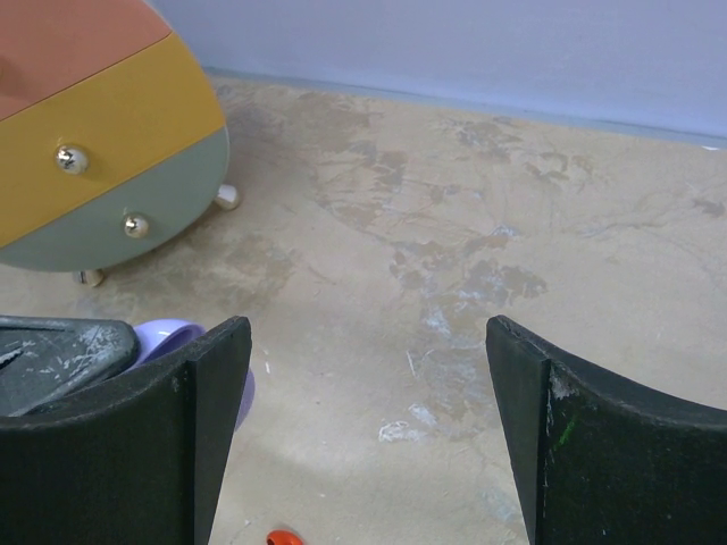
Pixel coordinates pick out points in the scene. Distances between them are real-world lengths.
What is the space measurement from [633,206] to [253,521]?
1.248 ft

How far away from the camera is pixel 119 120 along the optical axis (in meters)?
0.327

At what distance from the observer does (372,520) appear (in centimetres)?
28.5

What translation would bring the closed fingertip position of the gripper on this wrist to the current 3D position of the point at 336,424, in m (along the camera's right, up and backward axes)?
(-0.024, -0.089, -0.172)

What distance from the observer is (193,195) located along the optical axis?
15.96 inches

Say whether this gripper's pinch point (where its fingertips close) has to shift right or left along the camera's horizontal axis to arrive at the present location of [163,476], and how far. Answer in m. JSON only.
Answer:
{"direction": "left", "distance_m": 0.040}

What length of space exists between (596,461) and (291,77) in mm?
606

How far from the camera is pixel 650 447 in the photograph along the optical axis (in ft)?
0.205

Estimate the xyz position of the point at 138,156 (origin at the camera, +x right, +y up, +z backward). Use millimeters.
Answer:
(-184, 97, -350)

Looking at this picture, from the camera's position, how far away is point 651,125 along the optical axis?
416mm

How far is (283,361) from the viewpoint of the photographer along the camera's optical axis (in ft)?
1.171

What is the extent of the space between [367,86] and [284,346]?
347 millimetres

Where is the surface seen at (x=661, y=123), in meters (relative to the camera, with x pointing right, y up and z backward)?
(0.271, 0.145, -0.411)

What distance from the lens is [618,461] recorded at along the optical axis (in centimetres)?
7.1

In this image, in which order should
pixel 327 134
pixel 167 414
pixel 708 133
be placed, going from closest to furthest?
pixel 167 414
pixel 708 133
pixel 327 134

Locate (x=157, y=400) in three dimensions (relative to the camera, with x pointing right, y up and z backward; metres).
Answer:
(-0.041, -0.024, -0.086)

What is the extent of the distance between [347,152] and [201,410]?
39.9 centimetres

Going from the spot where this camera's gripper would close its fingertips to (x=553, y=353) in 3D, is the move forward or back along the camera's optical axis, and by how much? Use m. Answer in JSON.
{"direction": "back", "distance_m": 0.043}

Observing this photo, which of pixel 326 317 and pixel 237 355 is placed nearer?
pixel 237 355

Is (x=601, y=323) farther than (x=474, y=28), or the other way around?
(x=474, y=28)

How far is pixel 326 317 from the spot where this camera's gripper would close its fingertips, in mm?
225

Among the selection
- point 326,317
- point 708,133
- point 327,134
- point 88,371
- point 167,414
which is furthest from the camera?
point 327,134

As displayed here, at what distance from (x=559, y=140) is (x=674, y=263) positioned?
6.21 inches

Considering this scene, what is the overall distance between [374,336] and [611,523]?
0.918 feet

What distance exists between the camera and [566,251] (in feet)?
1.180

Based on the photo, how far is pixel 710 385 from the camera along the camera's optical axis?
288 millimetres

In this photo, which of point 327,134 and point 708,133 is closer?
point 708,133
